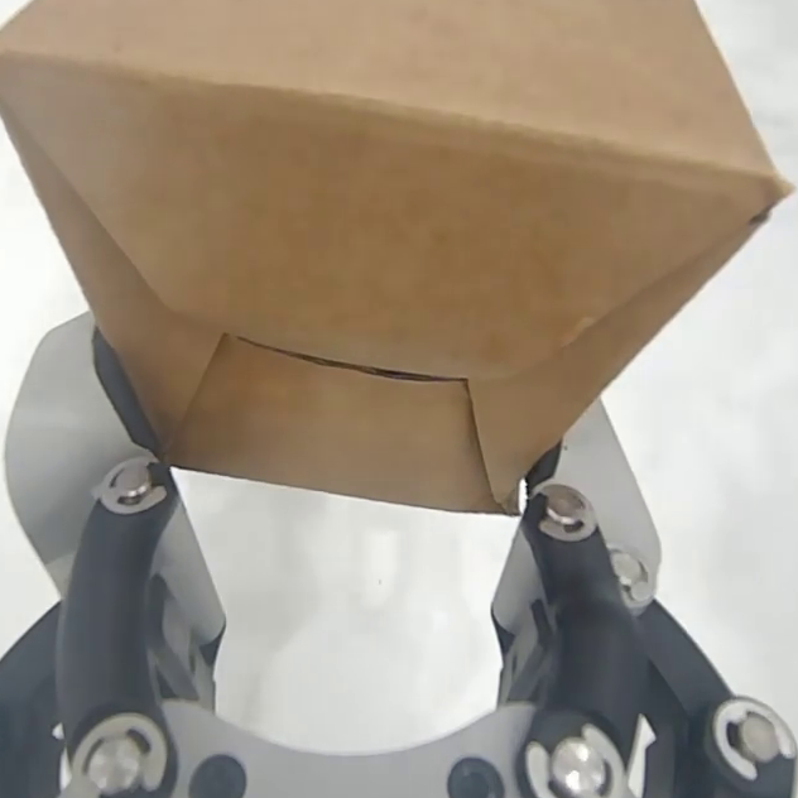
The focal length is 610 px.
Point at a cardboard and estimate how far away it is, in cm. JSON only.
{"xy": [380, 162], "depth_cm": 5.8}
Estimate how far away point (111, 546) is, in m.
0.080
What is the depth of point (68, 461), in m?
0.090
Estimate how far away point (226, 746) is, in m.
0.062
